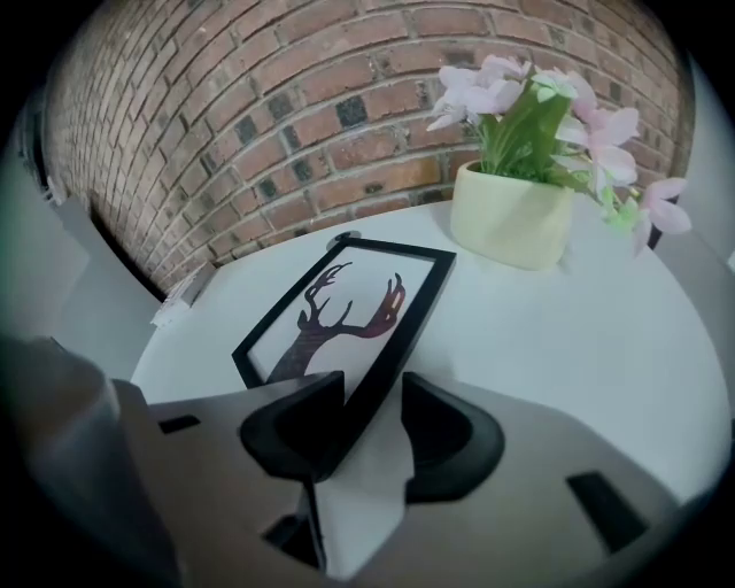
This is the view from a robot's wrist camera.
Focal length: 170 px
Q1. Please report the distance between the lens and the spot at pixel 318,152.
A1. 0.235 metres.

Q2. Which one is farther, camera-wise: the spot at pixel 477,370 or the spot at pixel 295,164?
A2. The spot at pixel 295,164.

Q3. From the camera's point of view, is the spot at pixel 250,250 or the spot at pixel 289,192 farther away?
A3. The spot at pixel 250,250.

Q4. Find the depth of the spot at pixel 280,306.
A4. 0.191 metres.

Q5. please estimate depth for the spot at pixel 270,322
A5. 0.179 metres.

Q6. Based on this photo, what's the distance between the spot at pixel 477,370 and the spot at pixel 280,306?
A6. 0.206 metres.

